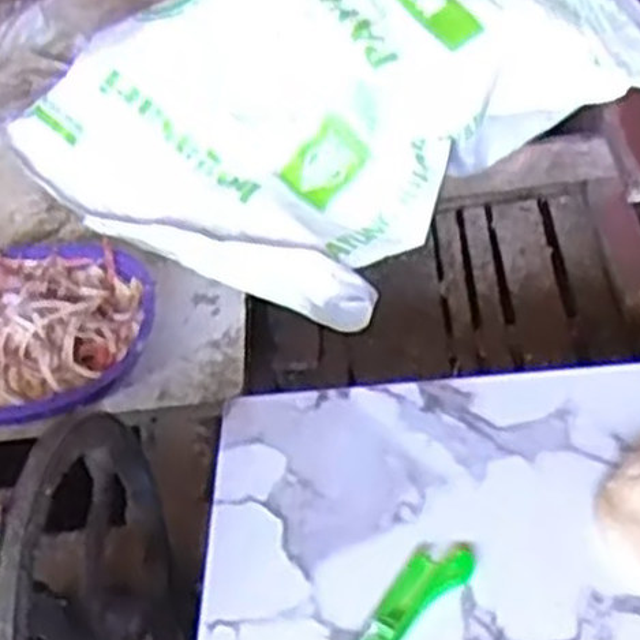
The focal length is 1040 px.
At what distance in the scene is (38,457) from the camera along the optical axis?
22.98 inches

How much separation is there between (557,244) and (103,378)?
656 millimetres

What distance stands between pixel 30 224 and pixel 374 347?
16.96 inches

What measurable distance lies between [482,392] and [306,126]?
1.591 ft

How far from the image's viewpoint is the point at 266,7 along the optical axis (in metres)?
1.095

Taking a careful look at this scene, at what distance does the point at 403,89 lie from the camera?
3.575ft

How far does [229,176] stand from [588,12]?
0.446 meters

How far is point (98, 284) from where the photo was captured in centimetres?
106.7

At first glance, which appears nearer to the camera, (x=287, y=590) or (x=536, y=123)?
(x=287, y=590)

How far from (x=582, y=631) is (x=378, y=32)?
700mm

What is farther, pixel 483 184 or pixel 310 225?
pixel 483 184

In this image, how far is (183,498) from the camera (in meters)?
1.004

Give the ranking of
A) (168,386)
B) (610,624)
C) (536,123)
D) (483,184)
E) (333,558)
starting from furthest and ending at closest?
(483,184) → (536,123) → (168,386) → (333,558) → (610,624)

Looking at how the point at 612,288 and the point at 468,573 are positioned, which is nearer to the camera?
the point at 468,573

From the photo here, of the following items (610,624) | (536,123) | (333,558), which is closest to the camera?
(610,624)

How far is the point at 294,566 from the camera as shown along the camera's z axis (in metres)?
0.656

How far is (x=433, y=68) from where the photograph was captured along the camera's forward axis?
3.563 feet

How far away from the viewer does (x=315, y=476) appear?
2.303ft

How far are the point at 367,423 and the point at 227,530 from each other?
122 mm

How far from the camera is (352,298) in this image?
104.4 cm

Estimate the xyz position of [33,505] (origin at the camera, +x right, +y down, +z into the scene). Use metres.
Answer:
(-0.153, 0.100, 0.565)

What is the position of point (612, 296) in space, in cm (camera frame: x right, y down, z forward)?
(35.8, -2.9, 125.3)

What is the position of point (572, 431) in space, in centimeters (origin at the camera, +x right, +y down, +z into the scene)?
(17.1, 7.6, 69.1)
